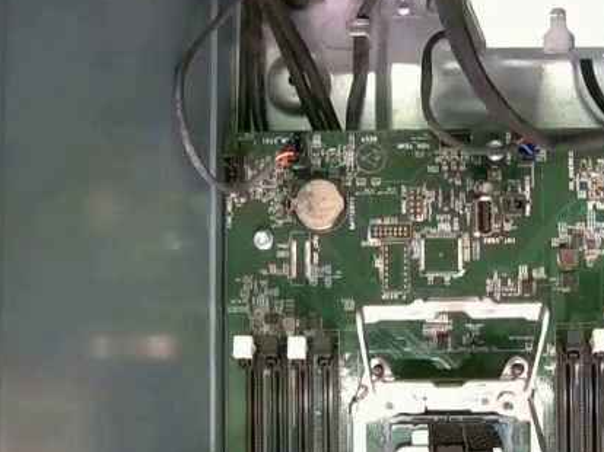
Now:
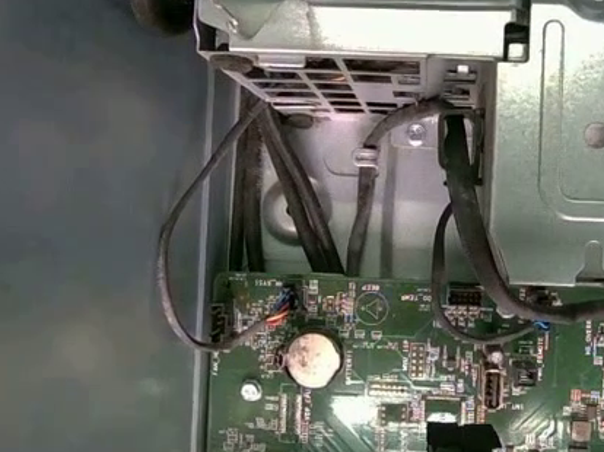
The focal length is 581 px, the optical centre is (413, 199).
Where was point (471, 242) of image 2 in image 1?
[450, 21]
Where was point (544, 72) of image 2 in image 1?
out of view
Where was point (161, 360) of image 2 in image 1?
[180, 190]
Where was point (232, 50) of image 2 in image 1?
out of view
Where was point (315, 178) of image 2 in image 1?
[314, 53]
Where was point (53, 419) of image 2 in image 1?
[93, 179]
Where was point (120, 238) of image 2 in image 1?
[142, 54]
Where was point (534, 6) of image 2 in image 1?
out of view
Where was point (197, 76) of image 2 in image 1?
out of view
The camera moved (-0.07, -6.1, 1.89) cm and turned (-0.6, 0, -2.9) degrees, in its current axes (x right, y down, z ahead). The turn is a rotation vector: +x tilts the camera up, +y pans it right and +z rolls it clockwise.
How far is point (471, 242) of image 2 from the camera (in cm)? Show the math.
Same point in image 1: (450, 21)
Lens distortion: small
Corrected for the turn = (450, 21) rotated by (0.6, 0, 2.9) degrees = (459, 16)
Shift in y = 16 − 242 = -226 px
Pixels from centre = 16 − 199 = -183 px
Depth = (focal length × move down − pixels from centre × move ahead) / shift = (581 × (-6.1) − (-183) × 1.89) / (-226) = (-3544.1 − (-345.87)) / (-226) = -3198.23 / (-226) = 14.2 cm
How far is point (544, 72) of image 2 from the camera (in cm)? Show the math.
Same point in image 1: out of view, so can't triangulate
Estimated depth ≈ 13.5 cm
